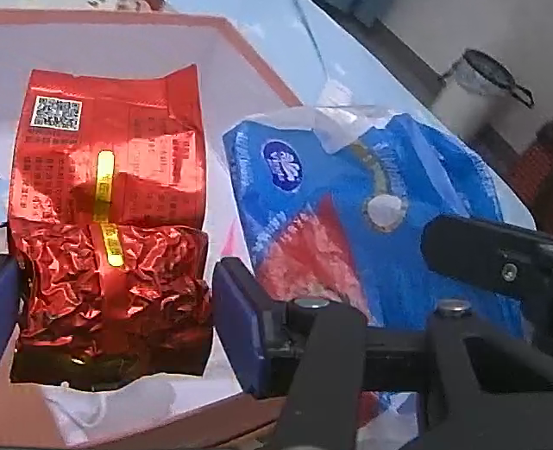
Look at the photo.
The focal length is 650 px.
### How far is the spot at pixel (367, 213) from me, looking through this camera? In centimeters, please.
23.6 centimeters

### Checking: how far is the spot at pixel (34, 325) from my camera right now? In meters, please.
0.139 meters

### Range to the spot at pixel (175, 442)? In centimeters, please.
32.5 centimeters

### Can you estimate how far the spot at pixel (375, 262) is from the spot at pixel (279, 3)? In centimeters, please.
82.8 centimeters

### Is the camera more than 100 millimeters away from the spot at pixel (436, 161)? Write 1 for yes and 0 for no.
1

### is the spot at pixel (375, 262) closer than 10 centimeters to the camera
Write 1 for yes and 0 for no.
0

